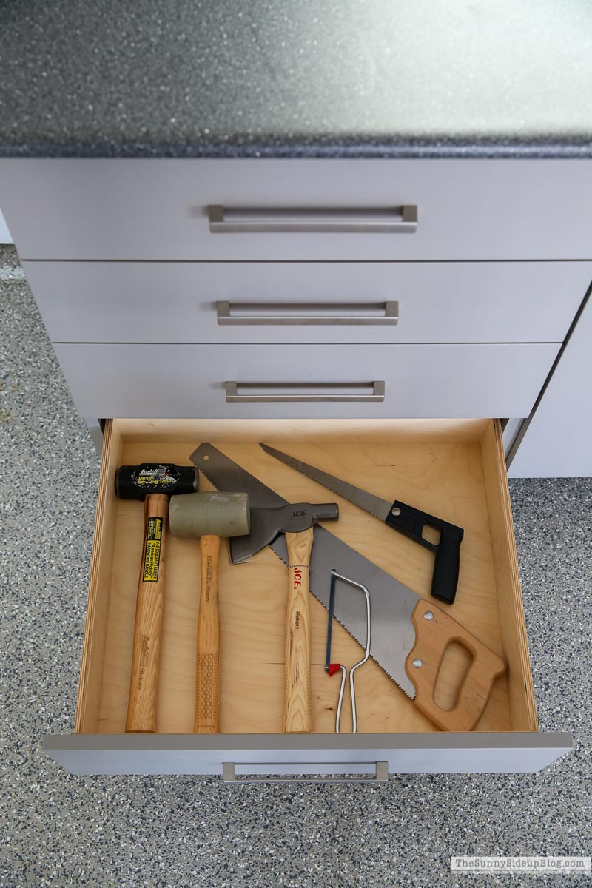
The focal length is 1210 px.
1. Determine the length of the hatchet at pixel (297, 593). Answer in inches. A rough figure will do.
11 inches
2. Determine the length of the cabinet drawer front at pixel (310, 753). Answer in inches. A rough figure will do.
23 inches
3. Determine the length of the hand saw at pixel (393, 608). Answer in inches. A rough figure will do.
19 inches
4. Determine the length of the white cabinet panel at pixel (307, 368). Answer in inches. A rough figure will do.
24 inches
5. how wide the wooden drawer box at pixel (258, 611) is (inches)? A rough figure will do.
22 inches
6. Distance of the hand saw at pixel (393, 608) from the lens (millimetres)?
1548 millimetres
